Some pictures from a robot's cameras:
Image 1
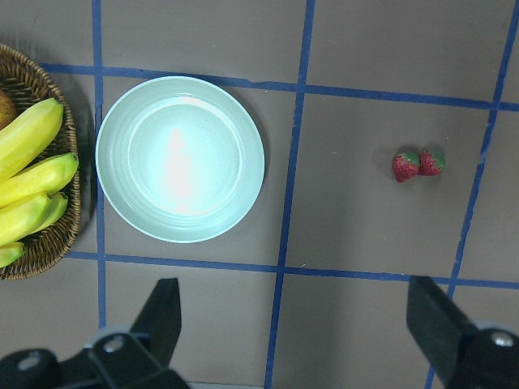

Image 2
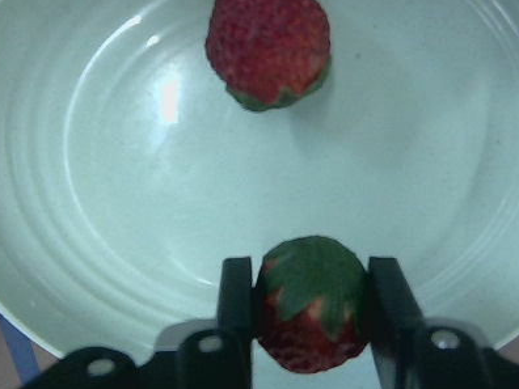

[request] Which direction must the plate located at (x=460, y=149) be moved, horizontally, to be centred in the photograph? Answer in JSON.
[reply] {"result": "left"}
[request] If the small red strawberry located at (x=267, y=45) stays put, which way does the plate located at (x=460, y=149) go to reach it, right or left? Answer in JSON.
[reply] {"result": "left"}
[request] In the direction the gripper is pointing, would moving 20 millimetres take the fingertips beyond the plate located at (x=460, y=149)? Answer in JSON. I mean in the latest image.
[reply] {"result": false}
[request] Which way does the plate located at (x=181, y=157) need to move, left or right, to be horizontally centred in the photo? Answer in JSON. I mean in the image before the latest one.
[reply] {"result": "right"}
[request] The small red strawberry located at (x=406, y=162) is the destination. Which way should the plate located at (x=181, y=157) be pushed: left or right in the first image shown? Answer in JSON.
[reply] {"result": "right"}
